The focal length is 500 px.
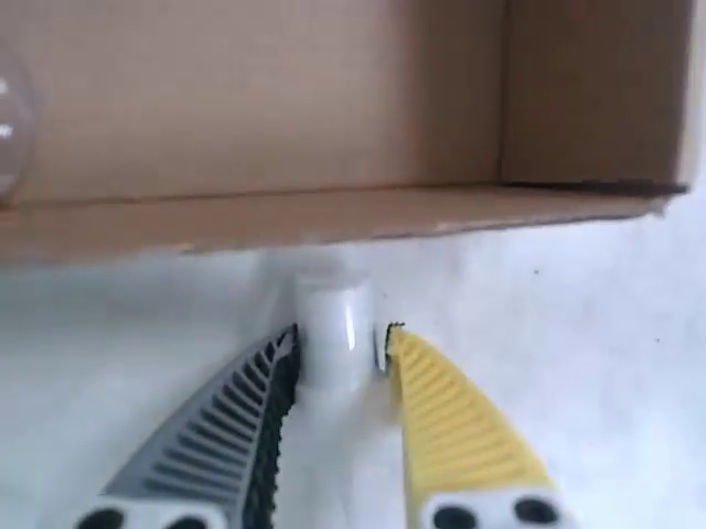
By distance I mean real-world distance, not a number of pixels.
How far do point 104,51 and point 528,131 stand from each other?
11.3cm

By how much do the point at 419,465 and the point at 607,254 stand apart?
4.13 inches

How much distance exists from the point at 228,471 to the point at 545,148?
10.8 centimetres

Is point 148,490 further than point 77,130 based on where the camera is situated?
No

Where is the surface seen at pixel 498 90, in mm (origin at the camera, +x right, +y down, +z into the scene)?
(42, -52, 148)

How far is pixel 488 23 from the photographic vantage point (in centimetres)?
14.5

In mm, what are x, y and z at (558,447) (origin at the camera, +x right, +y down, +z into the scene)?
(68, 60, 166)

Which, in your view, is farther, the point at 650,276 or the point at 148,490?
the point at 650,276

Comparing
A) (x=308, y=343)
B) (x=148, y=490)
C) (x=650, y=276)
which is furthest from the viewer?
(x=650, y=276)

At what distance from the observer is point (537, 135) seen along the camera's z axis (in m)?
0.135

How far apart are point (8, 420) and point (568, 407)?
0.166m

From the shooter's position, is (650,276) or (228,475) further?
(650,276)

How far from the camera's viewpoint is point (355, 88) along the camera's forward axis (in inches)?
5.50

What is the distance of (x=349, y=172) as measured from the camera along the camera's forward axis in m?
0.142

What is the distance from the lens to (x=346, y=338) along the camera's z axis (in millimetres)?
122

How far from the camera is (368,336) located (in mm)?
127

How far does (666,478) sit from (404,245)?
4.95 inches

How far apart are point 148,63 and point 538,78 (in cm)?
10.2

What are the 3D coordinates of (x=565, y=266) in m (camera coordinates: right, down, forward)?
(0.066, 0.000, 0.156)

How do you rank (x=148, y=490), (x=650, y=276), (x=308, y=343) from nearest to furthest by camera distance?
1. (x=148, y=490)
2. (x=308, y=343)
3. (x=650, y=276)

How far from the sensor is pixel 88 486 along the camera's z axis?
0.142 metres

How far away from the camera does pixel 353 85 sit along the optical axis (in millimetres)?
140

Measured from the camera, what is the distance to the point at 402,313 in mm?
151
